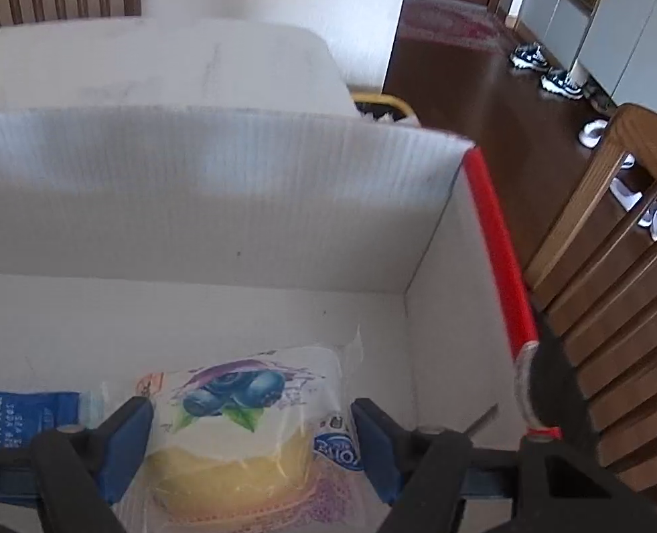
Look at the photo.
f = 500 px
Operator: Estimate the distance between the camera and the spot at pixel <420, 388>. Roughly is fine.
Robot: 9 inches
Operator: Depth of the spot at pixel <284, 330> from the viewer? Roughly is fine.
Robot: 10 inches
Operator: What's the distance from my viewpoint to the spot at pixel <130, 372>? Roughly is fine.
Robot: 9 inches
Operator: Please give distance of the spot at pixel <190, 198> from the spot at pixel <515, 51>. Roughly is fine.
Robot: 97 inches
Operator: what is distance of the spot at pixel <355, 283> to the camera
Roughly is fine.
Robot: 10 inches
